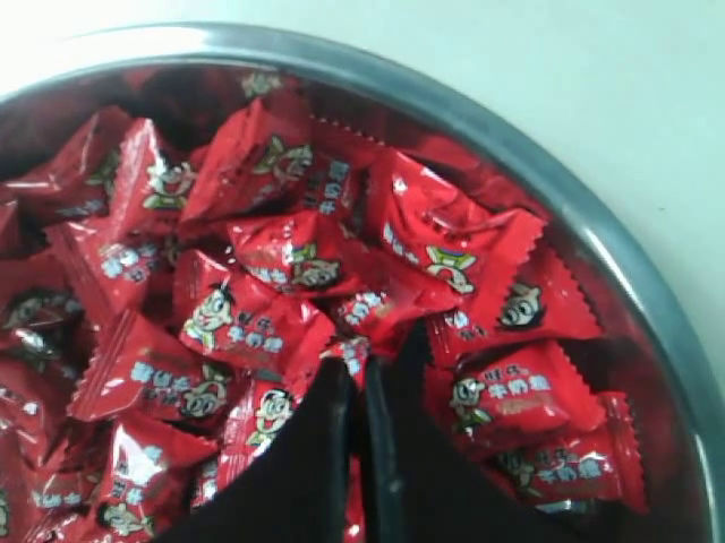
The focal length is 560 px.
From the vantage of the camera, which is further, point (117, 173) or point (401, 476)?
point (117, 173)

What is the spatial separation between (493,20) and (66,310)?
133mm

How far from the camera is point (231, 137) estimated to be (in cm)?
12.3

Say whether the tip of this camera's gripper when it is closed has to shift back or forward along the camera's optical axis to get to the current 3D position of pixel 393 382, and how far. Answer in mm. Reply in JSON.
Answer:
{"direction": "back", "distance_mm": 19}

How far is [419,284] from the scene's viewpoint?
13.6 centimetres

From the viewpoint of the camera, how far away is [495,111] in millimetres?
149

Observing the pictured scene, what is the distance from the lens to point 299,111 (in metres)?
0.117

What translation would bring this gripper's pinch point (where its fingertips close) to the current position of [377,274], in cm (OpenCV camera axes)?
(0.5, -2.6, 1.1)

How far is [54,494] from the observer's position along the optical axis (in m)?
0.145

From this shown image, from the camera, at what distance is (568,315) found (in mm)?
128

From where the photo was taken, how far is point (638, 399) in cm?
12.4

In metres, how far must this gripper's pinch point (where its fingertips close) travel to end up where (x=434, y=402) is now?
0.027

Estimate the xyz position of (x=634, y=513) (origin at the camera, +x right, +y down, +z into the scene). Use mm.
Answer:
(64, 62, 132)

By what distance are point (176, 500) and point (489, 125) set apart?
0.395 ft

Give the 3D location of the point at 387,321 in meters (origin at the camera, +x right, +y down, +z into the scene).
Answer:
(0.007, 0.018, 0.135)

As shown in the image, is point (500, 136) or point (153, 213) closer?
point (500, 136)

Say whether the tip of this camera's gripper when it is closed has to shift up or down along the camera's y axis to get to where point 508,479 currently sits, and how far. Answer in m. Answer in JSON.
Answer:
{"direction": "down", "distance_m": 0.026}

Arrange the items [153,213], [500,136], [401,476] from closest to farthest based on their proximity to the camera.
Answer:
[401,476]
[500,136]
[153,213]

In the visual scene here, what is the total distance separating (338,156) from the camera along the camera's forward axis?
13.1 centimetres

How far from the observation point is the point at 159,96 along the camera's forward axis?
13.1cm

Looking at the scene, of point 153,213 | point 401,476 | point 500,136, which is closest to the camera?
point 401,476

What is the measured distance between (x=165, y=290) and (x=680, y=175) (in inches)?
5.32

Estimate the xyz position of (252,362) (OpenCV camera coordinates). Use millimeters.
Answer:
(-28, 29, 142)

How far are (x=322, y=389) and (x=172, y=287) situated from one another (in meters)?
0.062

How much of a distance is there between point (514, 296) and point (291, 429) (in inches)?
2.52

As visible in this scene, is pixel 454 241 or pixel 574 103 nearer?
pixel 454 241
